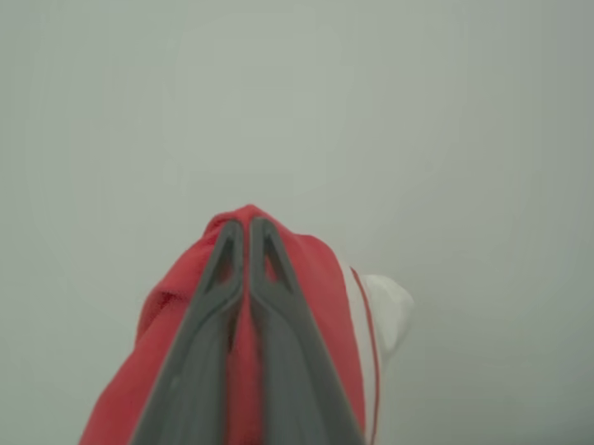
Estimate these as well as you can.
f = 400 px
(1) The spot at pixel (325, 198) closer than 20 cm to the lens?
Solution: No.
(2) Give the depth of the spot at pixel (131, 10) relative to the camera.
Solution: Roughly 39.0 cm.
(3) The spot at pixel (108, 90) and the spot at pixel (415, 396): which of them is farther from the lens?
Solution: The spot at pixel (415, 396).
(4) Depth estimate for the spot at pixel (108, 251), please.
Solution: Roughly 41.5 cm.
